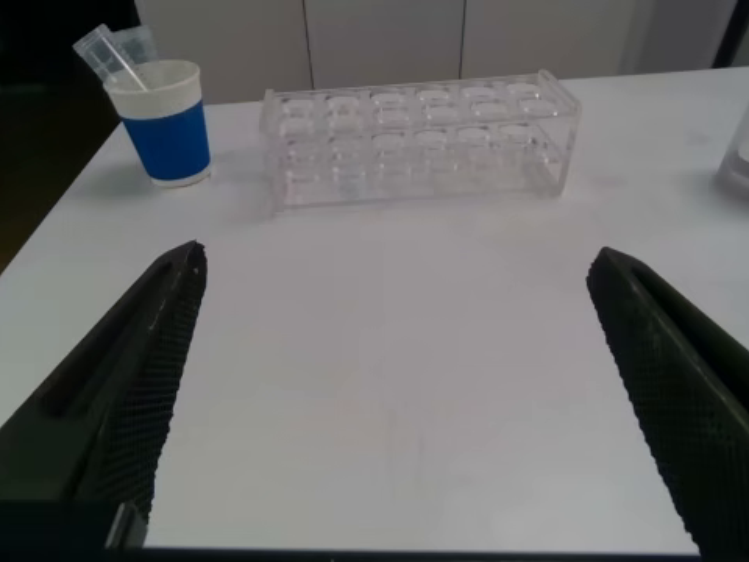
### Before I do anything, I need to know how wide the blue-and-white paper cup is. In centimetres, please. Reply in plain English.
Measured across, the blue-and-white paper cup comes to 6.2 centimetres.

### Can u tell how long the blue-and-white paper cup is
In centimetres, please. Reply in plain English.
Taking its longest dimension, the blue-and-white paper cup measures about 10.6 centimetres.

